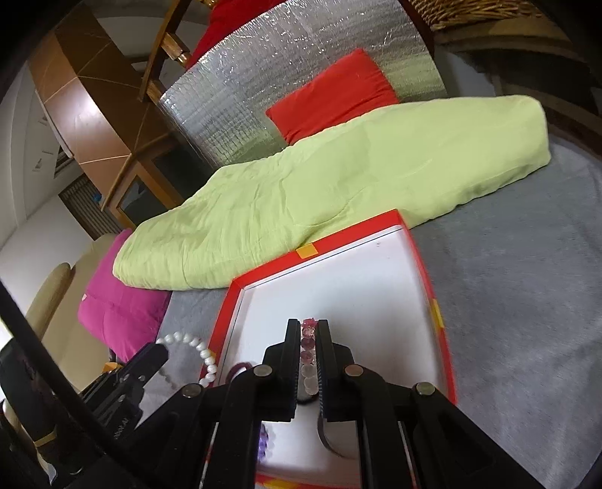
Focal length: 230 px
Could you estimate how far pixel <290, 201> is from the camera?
Roughly 317 millimeters.
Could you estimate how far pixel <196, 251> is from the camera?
Roughly 357 millimeters.
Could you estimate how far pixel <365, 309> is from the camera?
Roughly 214 millimeters.
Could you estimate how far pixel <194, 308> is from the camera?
Roughly 416 millimeters.
